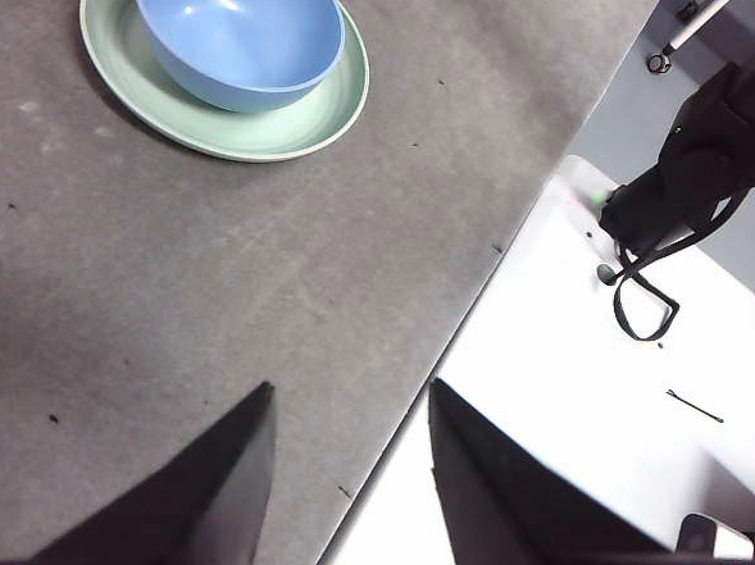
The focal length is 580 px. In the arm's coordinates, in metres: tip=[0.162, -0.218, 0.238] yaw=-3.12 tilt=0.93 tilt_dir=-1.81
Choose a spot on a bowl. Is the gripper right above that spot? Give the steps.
Bowl: at (240, 26)
Where the gripper would land: (221, 519)
Gap right in the image ~ -0.026 m, ignoring height (the point only appears right of the landing spot because of the viewpoint)
Gap up in the image ~ 0.336 m
Image right, in the arm's axes = (cos(yaw), sin(yaw)) = (cos(-3.12), sin(-3.12)) = (-1.000, -0.022)
Image up, in the arm's axes = (-sin(yaw), cos(yaw)) = (0.022, -1.000)
Move = gap right * image right + gap up * image up = -0.026 * (-1.000, -0.022) + 0.336 * (0.022, -1.000) = (0.033, -0.335) m
New position = tip + move = (0.162, -0.218) + (0.033, -0.335) = (0.195, -0.553) m
Length of the move = sqrt(0.033**2 + (-0.335)**2) = 0.337 m
Lined up (within 0.02 m)? 0.337 >= 0.02, so no
